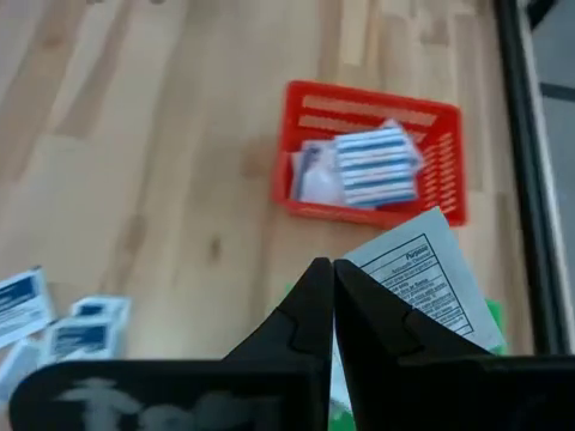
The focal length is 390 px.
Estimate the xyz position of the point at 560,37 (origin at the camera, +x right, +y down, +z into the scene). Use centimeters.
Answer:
(115.1, -75.1, 159.6)

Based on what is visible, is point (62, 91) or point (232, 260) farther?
point (62, 91)

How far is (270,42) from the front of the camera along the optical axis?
1.351ft

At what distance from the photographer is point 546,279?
32.5 centimetres

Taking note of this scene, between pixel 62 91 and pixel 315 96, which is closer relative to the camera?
pixel 315 96

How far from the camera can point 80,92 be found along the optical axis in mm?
372

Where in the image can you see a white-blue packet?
(416, 278)

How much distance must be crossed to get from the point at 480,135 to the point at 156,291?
341 mm

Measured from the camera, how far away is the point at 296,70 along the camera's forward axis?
15.82 inches

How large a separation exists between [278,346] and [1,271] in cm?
33.5

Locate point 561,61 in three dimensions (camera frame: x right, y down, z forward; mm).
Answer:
(1119, -629, 1545)

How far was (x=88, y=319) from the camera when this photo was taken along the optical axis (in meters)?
0.301

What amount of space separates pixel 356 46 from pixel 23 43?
0.333 metres

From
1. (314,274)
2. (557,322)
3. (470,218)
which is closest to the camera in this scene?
(314,274)

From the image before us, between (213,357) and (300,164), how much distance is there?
0.171 meters

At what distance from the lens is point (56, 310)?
304mm

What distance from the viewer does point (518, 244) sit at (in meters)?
0.352

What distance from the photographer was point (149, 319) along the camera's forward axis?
0.308m
